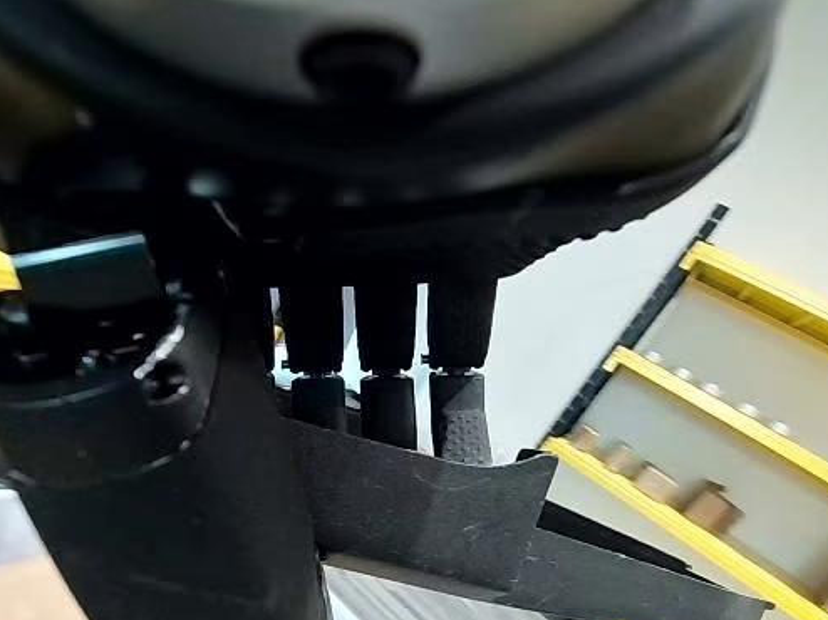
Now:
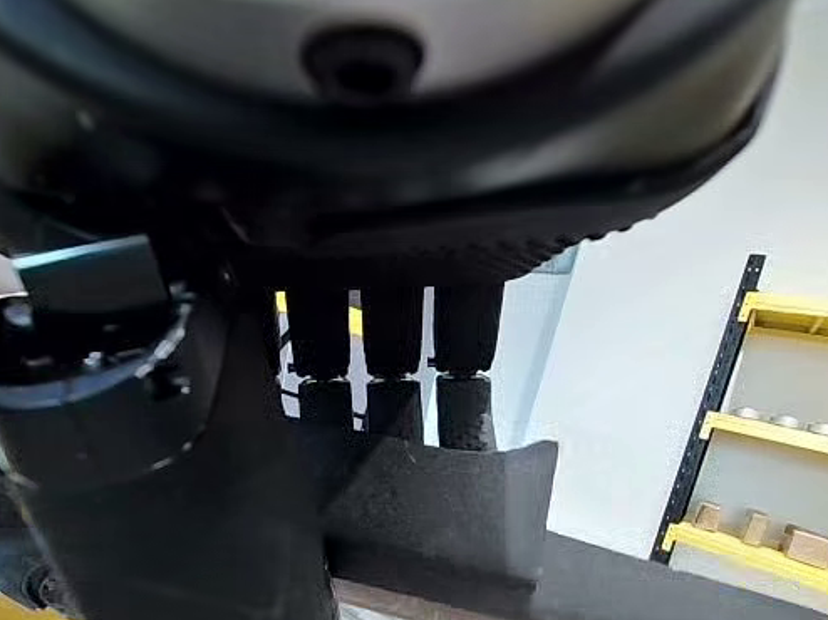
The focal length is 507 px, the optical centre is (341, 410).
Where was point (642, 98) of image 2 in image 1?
on the gripper
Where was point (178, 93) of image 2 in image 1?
on the gripper
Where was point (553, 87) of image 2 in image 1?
on the gripper
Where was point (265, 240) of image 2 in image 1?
on the gripper
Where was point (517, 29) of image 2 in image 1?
on the gripper
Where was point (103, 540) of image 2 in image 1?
on the gripper
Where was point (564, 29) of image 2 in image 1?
on the gripper
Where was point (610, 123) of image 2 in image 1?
on the gripper
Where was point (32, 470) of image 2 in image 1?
on the gripper
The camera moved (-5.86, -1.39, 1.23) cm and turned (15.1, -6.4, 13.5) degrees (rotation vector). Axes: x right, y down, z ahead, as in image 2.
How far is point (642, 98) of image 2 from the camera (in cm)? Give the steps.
In image 1: it moves with the camera, so can't triangulate
Estimated depth ≈ 4.6 cm
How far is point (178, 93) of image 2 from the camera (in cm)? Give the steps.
In image 1: it moves with the camera, so can't triangulate
Estimated depth ≈ 4.5 cm
